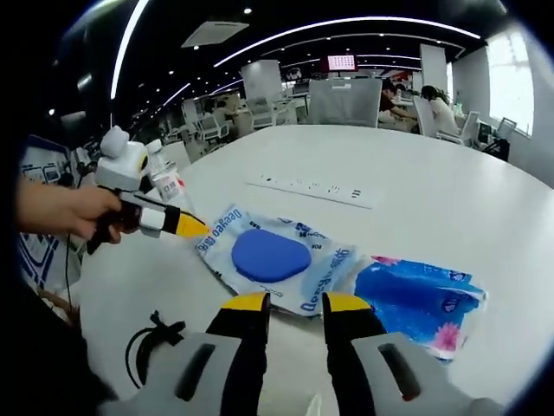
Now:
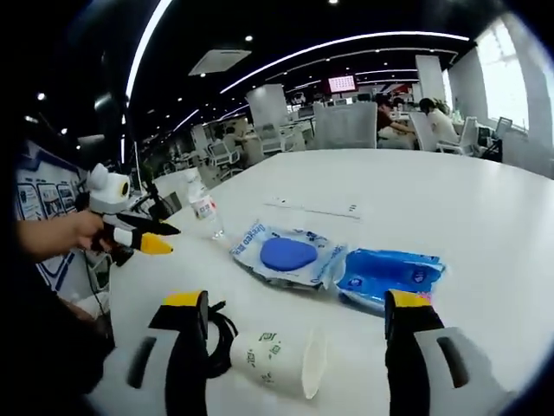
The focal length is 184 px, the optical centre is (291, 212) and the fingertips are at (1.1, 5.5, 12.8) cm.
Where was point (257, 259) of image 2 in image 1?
[228, 260]
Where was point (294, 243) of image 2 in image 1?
[279, 240]
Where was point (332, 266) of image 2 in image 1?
[335, 284]
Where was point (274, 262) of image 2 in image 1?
[250, 267]
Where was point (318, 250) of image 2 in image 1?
[311, 252]
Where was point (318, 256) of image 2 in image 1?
[313, 262]
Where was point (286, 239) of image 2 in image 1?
[269, 233]
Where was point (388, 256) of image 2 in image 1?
[417, 277]
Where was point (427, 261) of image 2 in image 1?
[462, 284]
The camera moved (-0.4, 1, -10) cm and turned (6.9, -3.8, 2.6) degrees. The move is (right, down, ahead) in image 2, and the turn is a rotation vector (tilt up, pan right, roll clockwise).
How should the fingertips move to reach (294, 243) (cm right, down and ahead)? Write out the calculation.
Same point in image 1: (279, 240)
Lens distortion: small
Corrected for the turn = (279, 240) rotated by (-6.9, 3.8, -2.6) degrees = (293, 263)
Disparity in y = 263 - 243 = 20 px
Pixels from centre = 263 - 212 = 51 px
Depth = (focal length × move down - pixels from centre × move ahead) / disparity = (184 × 1 - 51 × (-10)) / 20 = (184 - (-510)) / 20 = 694 / 20 = 34.7 cm
Right of the camera ≈ 0.6 cm
Down from the camera ≈ 6.0 cm
Offset = (right, down, depth) - fingertips = (0.6, 6.0, 34.7) - (1.1, 5.5, 12.8) = (-0.5, 0.5, 21.9) cm
Is that point where the fingertips would close? no
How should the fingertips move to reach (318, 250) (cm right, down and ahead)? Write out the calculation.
Same point in image 1: (311, 252)
Lens distortion: small
Corrected for the turn = (311, 252) rotated by (-6.9, 3.8, -2.6) degrees = (327, 275)
Disparity in y = 275 - 250 = 25 px
Pixels from centre = 275 - 212 = 63 px
Depth = (focal length × move down - pixels from centre × move ahead) / disparity = (184 × 1 - 63 × (-10)) / 25 = (184 - (-630)) / 25 = 814 / 25 = 32.6 cm
Right of the camera = (x - centre x) × depth / focal length = (318 - 291) × 32.6 / 184 = 4.8 cm
Down from the camera = (y - centre y) × depth / focal length = (250 - 212) × 32.6 / 184 = 6.7 cm
Offset = (right, down, depth) - fingertips = (4.8, 6.7, 32.6) - (1.1, 5.5, 12.8) = (3.7, 1.2, 19.8) cm
Is that point where the fingertips would close? no
